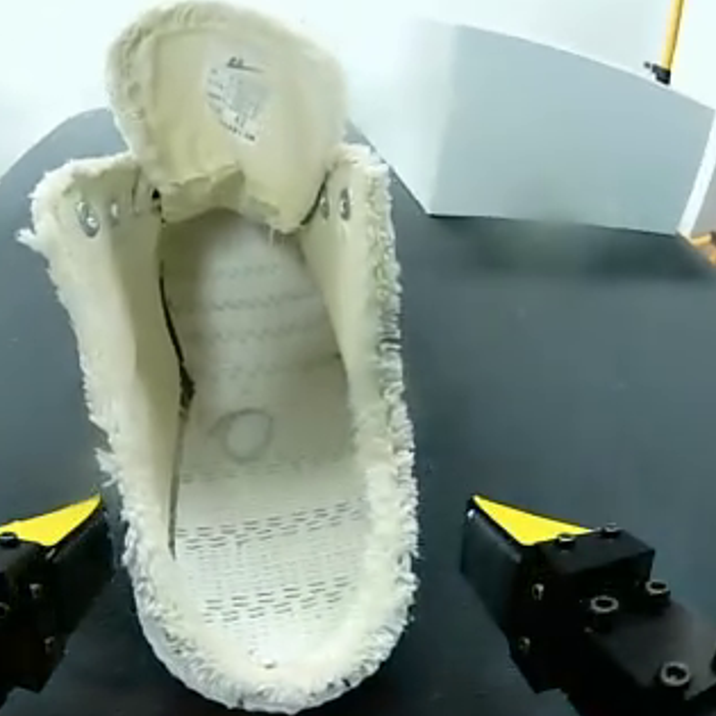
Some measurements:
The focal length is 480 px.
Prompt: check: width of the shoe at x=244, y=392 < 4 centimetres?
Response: no

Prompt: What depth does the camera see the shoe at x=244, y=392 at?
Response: 6.9 inches

